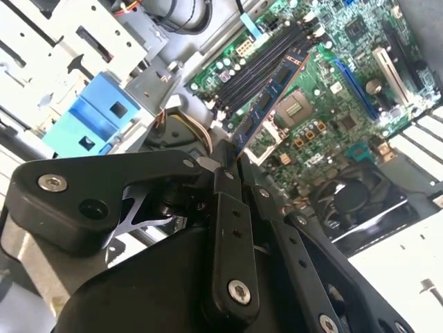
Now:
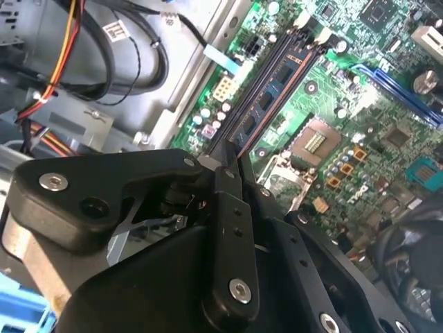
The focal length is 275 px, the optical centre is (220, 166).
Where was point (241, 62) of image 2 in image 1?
[262, 32]
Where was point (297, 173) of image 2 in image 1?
[276, 128]
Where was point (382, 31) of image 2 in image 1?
[355, 43]
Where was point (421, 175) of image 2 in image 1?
[356, 153]
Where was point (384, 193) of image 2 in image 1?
[330, 161]
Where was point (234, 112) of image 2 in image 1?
[246, 68]
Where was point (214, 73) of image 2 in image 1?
[240, 35]
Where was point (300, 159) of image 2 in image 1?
[281, 118]
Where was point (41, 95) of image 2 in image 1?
[126, 6]
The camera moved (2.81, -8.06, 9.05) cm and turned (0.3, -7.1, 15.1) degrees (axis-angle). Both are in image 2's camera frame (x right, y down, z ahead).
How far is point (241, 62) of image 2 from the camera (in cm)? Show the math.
In image 1: (262, 32)
Lens distortion: small
Corrected for the turn = (262, 32) rotated by (-0.3, 7.1, -15.1) degrees = (260, 20)
Disparity in y = 20 - 62 = -42 px
Pixels from centre = 20 - 166 = -146 px
Depth = (focal length × move down - pixels from centre × move ahead) / disparity = (275 × (-8.06) - (-146) × 9.05) / (-42) = (-2216.5 - (-1321.3)) / (-42) = -895.2 / (-42) = 21.3 cm
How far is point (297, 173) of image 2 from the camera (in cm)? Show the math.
In image 1: (276, 128)
Lens distortion: small
Corrected for the turn = (276, 128) rotated by (-0.3, 7.1, -15.1) degrees = (300, 110)
Disparity in y = 110 - 173 = -63 px
Pixels from centre = 110 - 166 = -56 px
Depth = (focal length × move down - pixels from centre × move ahead) / disparity = (275 × (-8.06) - (-56) × 9.05) / (-63) = (-2216.5 - (-506.8)) / (-63) = -1709.7 / (-63) = 27.1 cm
